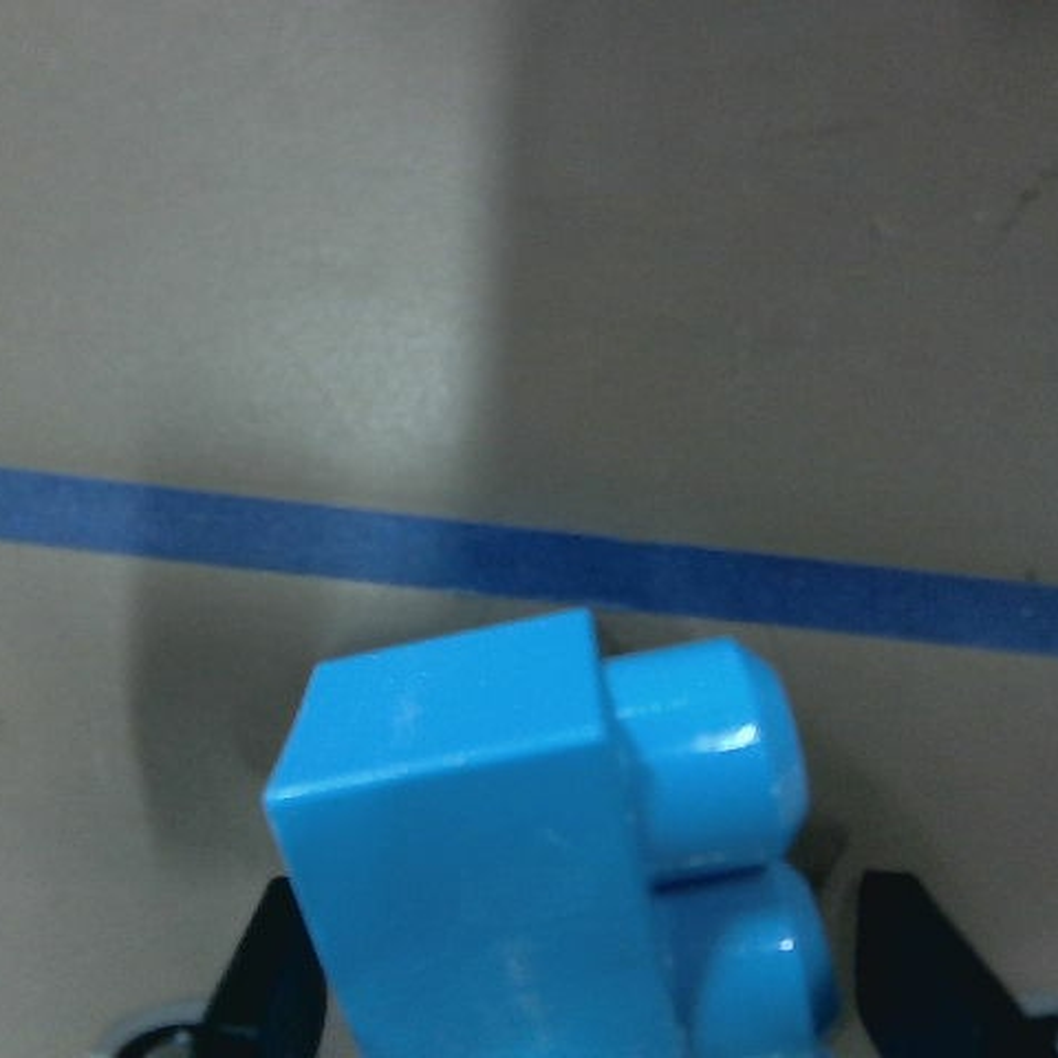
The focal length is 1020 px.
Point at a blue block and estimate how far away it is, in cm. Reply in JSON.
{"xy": [510, 816], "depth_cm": 10.6}
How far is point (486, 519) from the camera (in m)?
0.130
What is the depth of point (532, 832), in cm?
10.7
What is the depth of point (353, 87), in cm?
11.3
